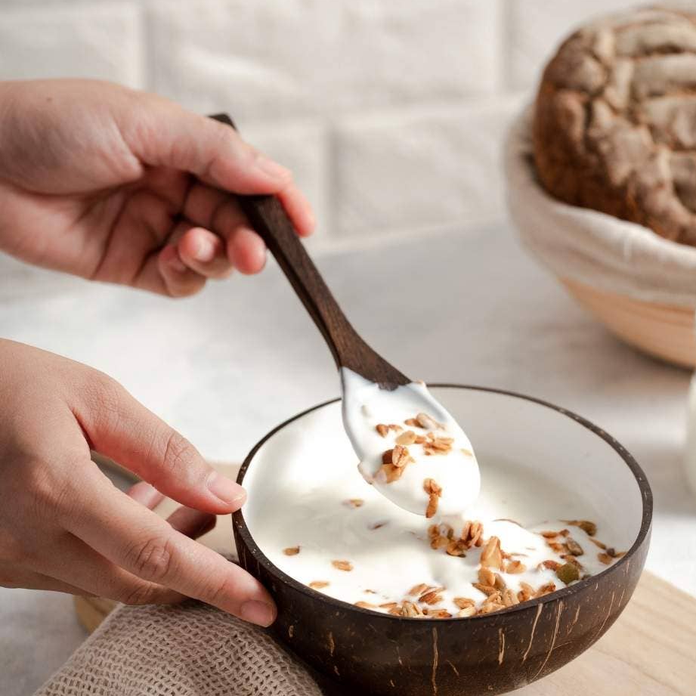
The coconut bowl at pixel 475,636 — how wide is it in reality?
11.5 centimeters
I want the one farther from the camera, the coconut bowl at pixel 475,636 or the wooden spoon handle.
the wooden spoon handle
